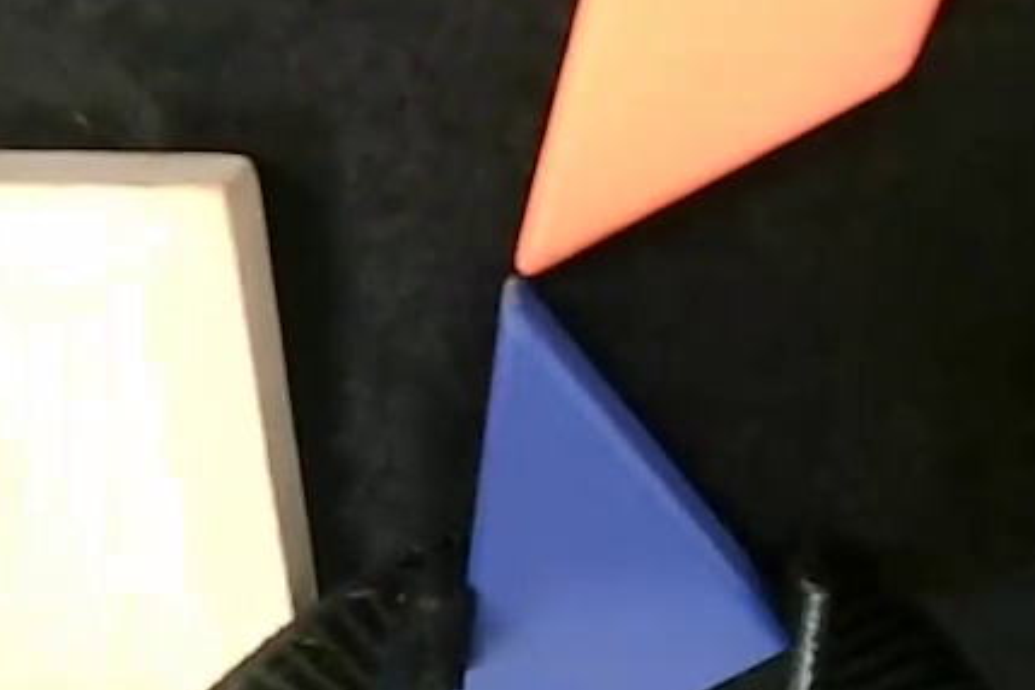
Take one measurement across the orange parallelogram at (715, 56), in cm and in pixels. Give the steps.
Actual span ≈ 2.7 cm
Endpoints: (572, 20), (874, 96)
Span in the image = √((874 − 572)² + (96 − 20)²) = 311 px
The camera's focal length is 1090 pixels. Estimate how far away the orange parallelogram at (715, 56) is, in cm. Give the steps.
Depth = focal length × actual span / span in the image = 1090 × 2.7 / 311 = 9.5 cm
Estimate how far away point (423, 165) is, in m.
0.107
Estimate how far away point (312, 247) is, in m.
0.112
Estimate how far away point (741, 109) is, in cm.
9.5
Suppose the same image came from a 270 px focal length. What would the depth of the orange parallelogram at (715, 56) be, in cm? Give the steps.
Depth = focal length × actual span / span in the image = 270 × 2.7 / 311 = 2.3 cm
